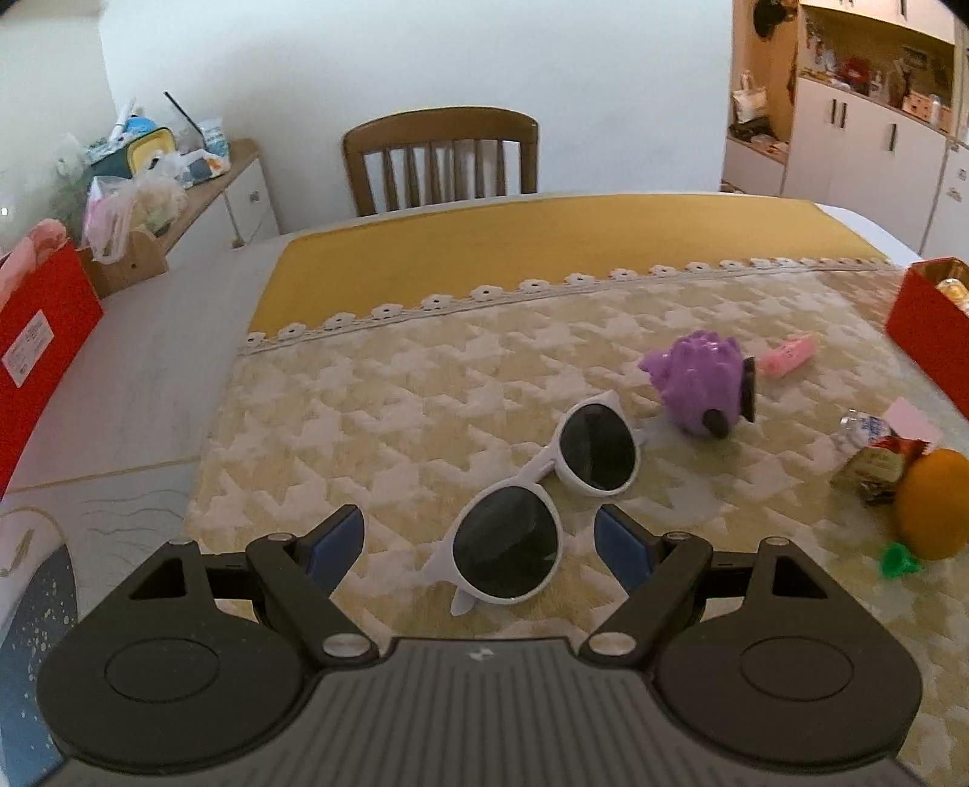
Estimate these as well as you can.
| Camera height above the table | 0.17 meters |
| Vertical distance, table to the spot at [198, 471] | 0.00 meters |
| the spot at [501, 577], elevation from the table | 0.02 meters |
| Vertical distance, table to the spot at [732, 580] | 0.07 meters |
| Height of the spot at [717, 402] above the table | 0.03 meters |
